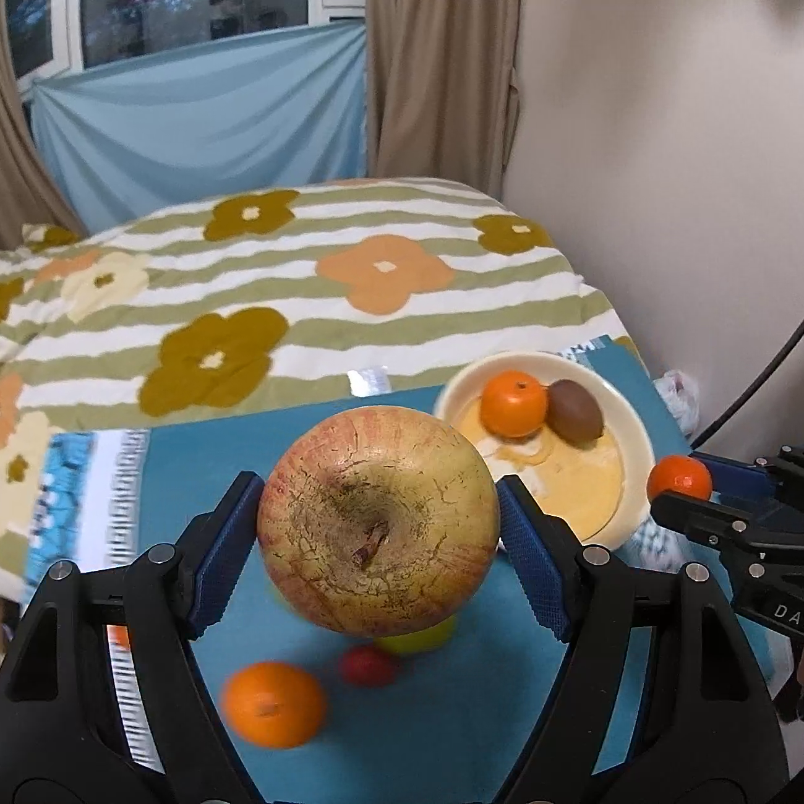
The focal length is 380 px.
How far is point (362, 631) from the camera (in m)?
0.082
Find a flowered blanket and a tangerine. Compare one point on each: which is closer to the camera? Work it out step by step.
Flowered blanket: pixel (250, 302), depth ~ 71.4 cm
Tangerine: pixel (514, 400), depth ~ 28.8 cm
Compare the depths: 28.8 < 71.4
Closer: tangerine
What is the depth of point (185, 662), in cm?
4.2
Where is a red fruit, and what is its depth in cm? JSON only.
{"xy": [367, 665], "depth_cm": 18.0}
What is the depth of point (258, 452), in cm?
30.8
